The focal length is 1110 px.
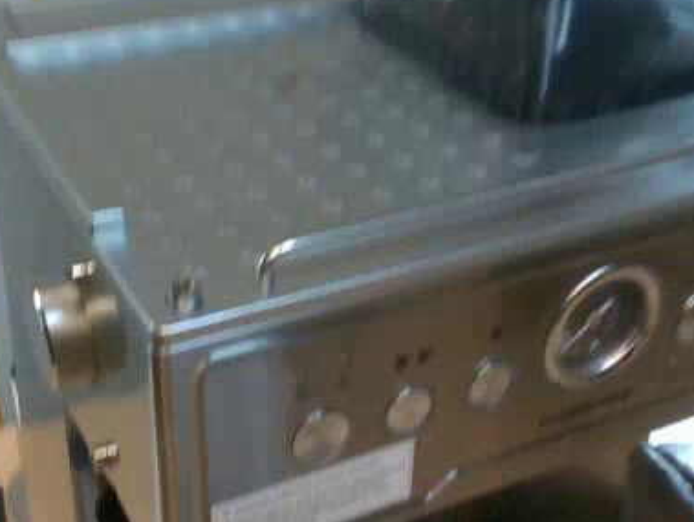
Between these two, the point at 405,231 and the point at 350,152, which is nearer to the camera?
the point at 405,231

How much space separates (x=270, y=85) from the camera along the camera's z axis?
423 mm

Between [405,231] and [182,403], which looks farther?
[405,231]

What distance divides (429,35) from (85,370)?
187mm

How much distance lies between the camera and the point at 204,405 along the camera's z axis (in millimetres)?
296

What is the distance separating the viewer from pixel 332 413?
1.051ft

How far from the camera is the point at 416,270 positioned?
1.028 ft

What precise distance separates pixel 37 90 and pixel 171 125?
6.0cm

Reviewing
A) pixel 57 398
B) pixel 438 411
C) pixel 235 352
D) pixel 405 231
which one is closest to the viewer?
pixel 235 352

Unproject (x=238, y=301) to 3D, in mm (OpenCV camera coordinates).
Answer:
(-29, 11, 292)

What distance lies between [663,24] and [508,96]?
0.191ft

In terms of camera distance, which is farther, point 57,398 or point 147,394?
point 57,398

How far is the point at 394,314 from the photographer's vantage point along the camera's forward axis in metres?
0.314

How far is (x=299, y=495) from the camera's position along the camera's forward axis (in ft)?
1.088

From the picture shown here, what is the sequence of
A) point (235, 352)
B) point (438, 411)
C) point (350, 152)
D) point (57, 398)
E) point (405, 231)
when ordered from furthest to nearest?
point (57, 398) → point (350, 152) → point (438, 411) → point (405, 231) → point (235, 352)

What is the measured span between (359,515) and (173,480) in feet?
0.233

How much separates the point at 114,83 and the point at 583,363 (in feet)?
0.658

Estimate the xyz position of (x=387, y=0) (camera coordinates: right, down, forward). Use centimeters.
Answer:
(1.6, -10.6, 45.8)

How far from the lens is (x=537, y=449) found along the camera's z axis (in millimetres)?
378

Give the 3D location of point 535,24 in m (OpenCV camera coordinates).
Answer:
(0.062, -0.078, 0.377)

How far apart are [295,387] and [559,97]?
15.1cm

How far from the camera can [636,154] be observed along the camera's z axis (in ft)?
1.233

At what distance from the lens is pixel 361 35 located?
0.468m
